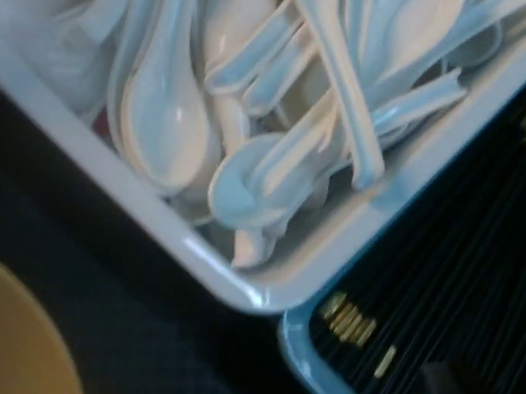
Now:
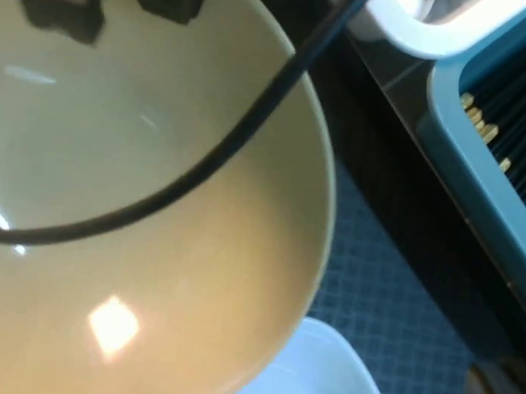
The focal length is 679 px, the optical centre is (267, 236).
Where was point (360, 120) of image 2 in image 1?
[236, 340]
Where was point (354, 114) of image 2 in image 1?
[228, 334]
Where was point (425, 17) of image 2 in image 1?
[270, 258]
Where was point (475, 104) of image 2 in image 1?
[349, 300]
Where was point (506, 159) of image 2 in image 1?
[391, 348]
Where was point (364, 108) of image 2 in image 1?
[237, 328]
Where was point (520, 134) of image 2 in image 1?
[403, 320]
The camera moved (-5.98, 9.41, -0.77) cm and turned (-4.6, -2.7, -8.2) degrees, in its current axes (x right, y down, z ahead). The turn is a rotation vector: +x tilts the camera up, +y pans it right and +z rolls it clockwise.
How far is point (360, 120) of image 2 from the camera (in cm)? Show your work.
Match in image 1: (236, 340)
Lens distortion: small
Corrected for the turn = (236, 340) rotated by (4.6, 2.7, 8.2) degrees = (258, 282)
Disparity in y = 282 - 120 = 162 px
Pixels from centre = 282 - 236 = 46 px
Depth = (focal length · move down - pixels from centre · move ahead) / disparity = (679 · 9.41 - 46 · (-0.77)) / 162 = (6389.39 - (-35.42)) / 162 = 6424.81 / 162 = 39.7 cm
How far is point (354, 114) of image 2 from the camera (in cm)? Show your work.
Match in image 1: (228, 334)
Lens distortion: small
Corrected for the turn = (228, 334) rotated by (4.6, 2.7, 8.2) degrees = (251, 275)
Disparity in y = 275 - 114 = 161 px
Pixels from centre = 275 - 236 = 39 px
Depth = (focal length · move down - pixels from centre · move ahead) / disparity = (679 · 9.41 - 39 · (-0.77)) / 161 = (6389.39 - (-30.03)) / 161 = 6419.42 / 161 = 39.9 cm
